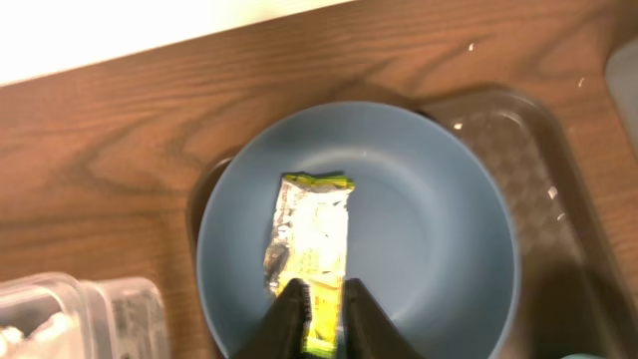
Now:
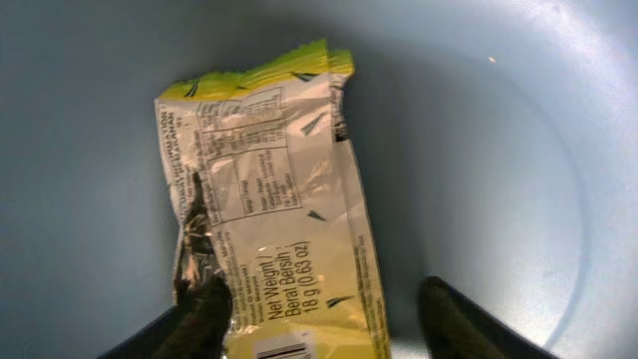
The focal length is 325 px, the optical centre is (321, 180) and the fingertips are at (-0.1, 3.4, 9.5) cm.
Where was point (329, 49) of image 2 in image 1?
[347, 179]
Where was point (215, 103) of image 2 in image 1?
[305, 186]
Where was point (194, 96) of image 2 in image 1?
[296, 181]
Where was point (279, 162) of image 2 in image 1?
[320, 212]
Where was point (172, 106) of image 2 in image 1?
[289, 182]
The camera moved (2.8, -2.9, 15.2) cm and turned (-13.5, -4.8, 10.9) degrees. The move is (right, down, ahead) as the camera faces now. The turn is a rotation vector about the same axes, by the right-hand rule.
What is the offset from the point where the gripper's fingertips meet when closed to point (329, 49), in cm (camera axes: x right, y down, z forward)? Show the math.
Match in image 1: (347, 179)
Lens distortion: small
Corrected for the turn = (347, 179) rotated by (13.5, 4.8, -10.9) degrees = (368, 93)
Shift in y = 93 - 49 = 44 px
Pixels from centre = 93 - 180 = -87 px
Depth = (focal length * move down - pixels from centre * move ahead) / shift = (325 * (-2.9) - (-87) * 15.2) / 44 = (-942.5 - (-1322.4)) / 44 = 379.9 / 44 = 8.6 cm
Right of the camera = (x - centre x) * depth / focal length = (329 - 321) * 8.6 / 325 = 0.2 cm
Down from the camera = (y - centre y) * depth / focal length = (49 - 180) * 8.6 / 325 = -3.5 cm
Offset = (right, down, depth) - fingertips = (0.2, -3.5, 8.6) - (-0.1, 3.4, 9.5) = (0.3, -6.9, -0.9) cm
Would closing now pinch that exact spot? no
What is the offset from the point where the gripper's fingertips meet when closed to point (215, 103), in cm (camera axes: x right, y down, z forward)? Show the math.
Match in image 1: (305, 186)
Lens distortion: small
Corrected for the turn = (305, 186) rotated by (13.5, 4.8, -10.9) degrees = (326, 109)
Shift in x = 326 - 215 = 111 px
Pixels from centre = 326 - 321 = 5 px
Depth = (focal length * move right - pixels from centre * move ahead) / shift = (325 * 2.8 - 5 * 15.2) / 111 = (910 - 76) / 111 = 834 / 111 = 7.5 cm
Right of the camera = (x - centre x) * depth / focal length = (215 - 321) * 7.5 / 325 = -2.4 cm
Down from the camera = (y - centre y) * depth / focal length = (103 - 180) * 7.5 / 325 = -1.8 cm
Offset = (right, down, depth) - fingertips = (-2.4, -1.8, 7.5) - (-0.1, 3.4, 9.5) = (-2.3, -5.2, -2.0) cm
Would closing now pinch that exact spot? no
